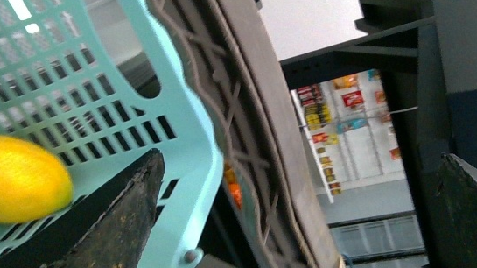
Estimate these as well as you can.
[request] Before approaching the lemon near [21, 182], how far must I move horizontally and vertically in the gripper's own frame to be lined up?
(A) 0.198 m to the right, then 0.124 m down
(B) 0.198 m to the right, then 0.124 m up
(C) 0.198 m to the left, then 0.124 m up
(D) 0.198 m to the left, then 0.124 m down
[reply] (D)
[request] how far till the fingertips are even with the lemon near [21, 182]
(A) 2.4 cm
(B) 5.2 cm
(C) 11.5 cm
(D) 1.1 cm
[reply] (C)
